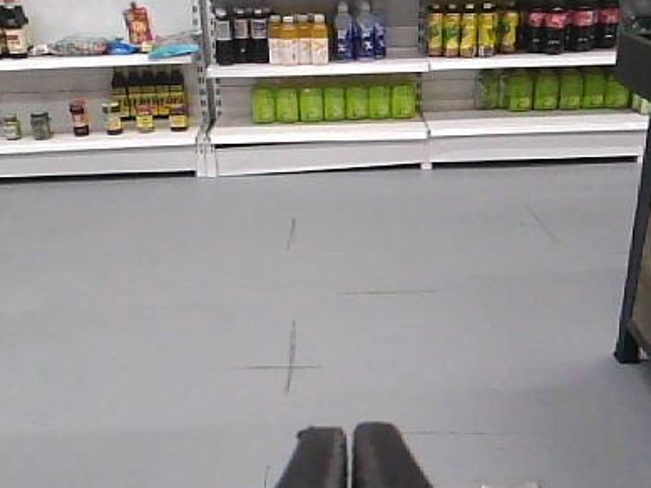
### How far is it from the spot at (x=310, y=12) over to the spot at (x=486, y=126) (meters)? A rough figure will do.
That's roughly 0.87 meters.

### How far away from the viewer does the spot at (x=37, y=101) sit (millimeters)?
3696 millimeters.

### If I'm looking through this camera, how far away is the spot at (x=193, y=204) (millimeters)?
It's 3140 millimeters away.

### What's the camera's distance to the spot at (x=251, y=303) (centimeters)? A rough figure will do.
Somewhere near 234 centimeters.

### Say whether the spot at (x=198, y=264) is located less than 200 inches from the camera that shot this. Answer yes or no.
yes

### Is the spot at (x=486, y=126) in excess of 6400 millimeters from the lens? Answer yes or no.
no

